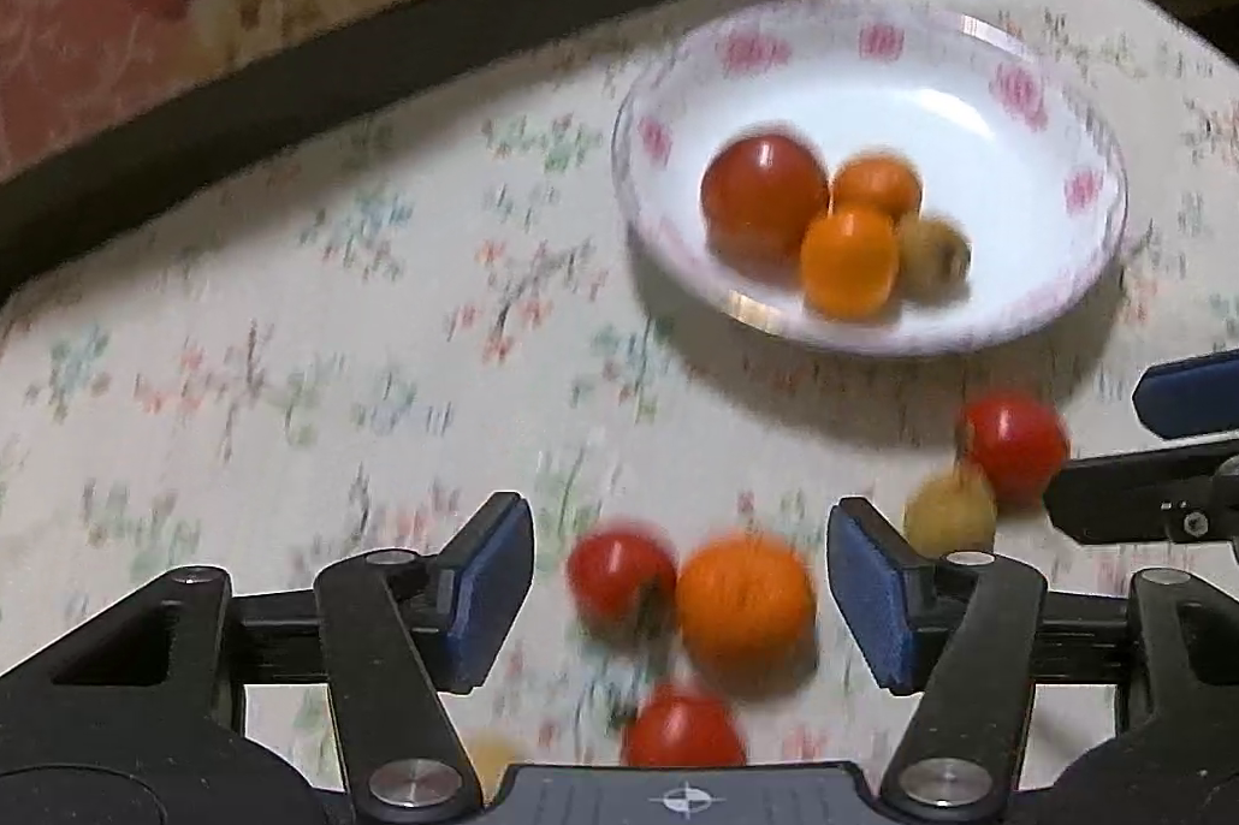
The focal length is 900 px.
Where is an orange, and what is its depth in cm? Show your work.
Pixel: (852, 253)
Opposite edges: (799, 262), (899, 262)
Size in pixels = 899 - 799 = 100 px
Physical size: about 3.0 cm
Distance from the camera = focal length * physical size / size in pixels = 900 * 3.0 / 100 = 27.0 cm
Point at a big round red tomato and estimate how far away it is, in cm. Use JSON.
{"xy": [1012, 438], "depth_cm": 23.4}
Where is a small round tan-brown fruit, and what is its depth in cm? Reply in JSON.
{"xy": [952, 514], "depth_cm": 22.2}
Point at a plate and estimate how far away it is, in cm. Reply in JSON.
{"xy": [1019, 160], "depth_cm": 32.4}
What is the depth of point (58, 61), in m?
0.279
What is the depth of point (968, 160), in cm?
32.9
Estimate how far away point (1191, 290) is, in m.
0.292
